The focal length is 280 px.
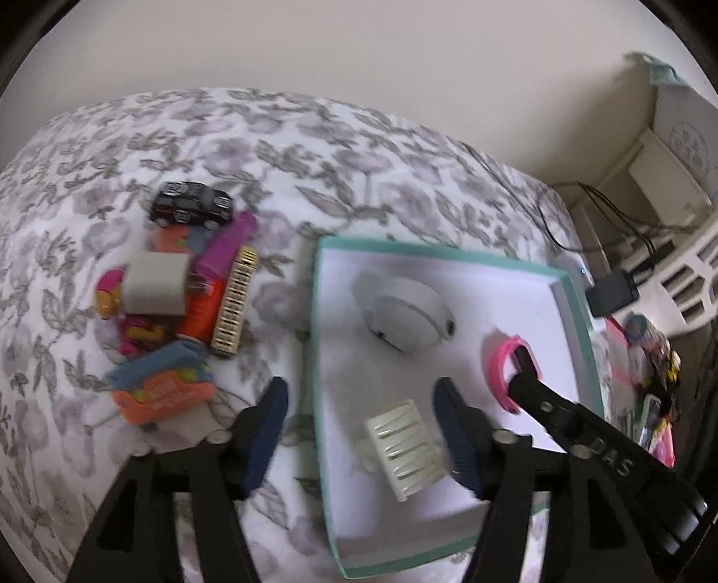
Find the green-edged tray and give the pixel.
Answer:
[322,362]

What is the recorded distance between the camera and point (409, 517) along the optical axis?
0.483ft

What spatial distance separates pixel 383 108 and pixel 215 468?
48.1cm

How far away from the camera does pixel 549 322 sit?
265 mm

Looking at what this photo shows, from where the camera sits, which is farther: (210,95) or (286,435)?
(210,95)

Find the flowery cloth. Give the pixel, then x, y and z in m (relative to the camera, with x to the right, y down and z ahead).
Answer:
(278, 147), at (-0.092, -0.168, 0.285)

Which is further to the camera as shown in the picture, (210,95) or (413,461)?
(210,95)

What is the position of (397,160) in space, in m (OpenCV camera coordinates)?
(0.048, -0.164, 0.322)

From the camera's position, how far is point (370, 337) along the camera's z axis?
8.02 inches

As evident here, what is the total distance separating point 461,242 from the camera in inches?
11.11

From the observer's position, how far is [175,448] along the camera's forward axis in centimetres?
13.5

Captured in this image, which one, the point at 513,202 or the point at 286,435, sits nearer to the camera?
the point at 286,435

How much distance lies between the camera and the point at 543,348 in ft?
0.805

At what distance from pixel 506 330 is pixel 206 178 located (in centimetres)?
33.3

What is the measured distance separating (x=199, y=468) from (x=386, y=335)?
0.516 feet

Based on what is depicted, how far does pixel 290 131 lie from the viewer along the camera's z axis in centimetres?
30.6

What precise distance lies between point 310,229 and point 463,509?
0.265 meters

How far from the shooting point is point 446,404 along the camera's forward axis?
0.317 feet

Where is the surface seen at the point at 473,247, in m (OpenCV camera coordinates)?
(0.123, -0.049, 0.284)
